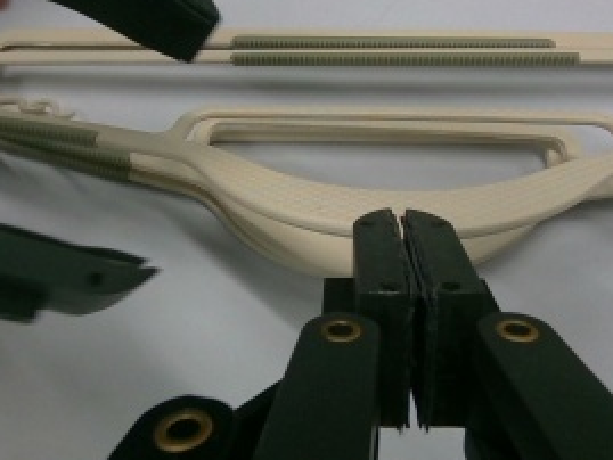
How much farther the spot at [347, 140] is than the spot at [219, 358] from the camera: 4.0 cm.
In camera coordinates, the spot at [317, 253] has a depth of 17.4 cm.
In this image, the spot at [374, 174] is behind the spot at [23, 290] by roughly 10.6 cm.
The direct distance between the spot at [541, 89] and the spot at [317, 253] works out to 13.0 cm.
The actual distance between the spot at [219, 358] and the spot at [374, 174] is close to 9.2 cm.
The spot at [541, 89] has a depth from the camera of 21.2 cm.
Relative to the camera, the spot at [484, 53] sits at a depth of 21.9 cm.
